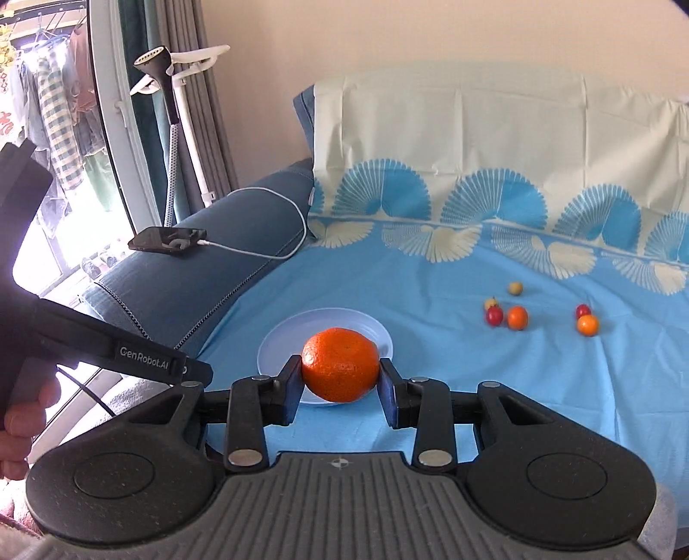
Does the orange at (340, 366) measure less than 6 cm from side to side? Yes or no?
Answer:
yes
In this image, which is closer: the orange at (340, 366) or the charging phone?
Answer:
the orange
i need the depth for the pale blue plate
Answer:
49.7 cm
